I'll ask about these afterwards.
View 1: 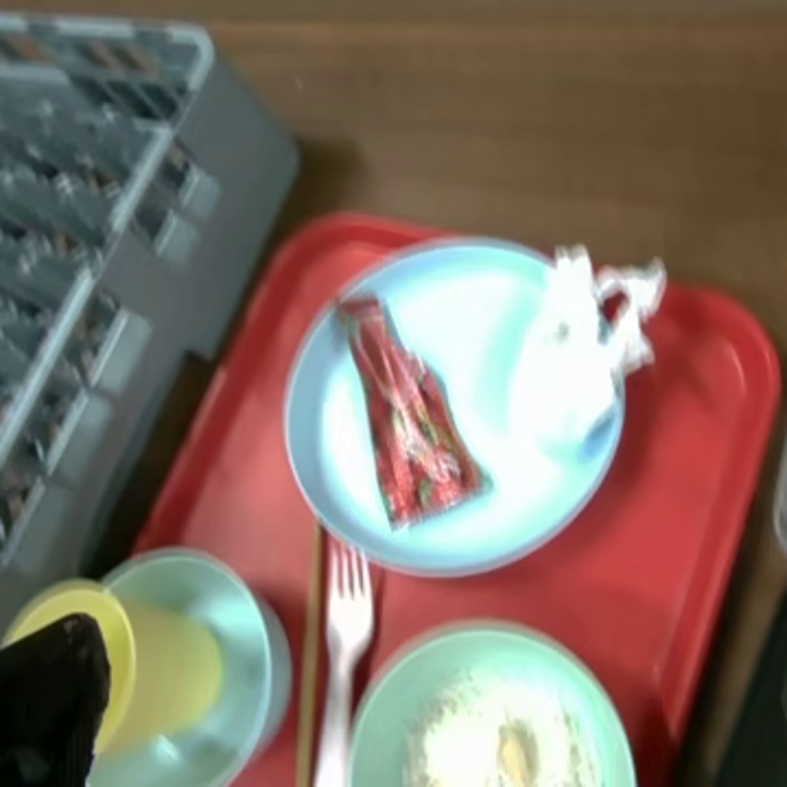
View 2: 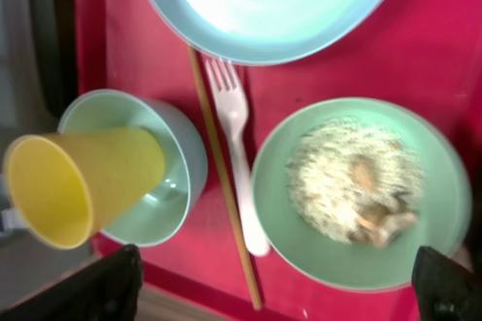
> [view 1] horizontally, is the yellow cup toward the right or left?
left
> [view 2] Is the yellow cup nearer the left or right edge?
left
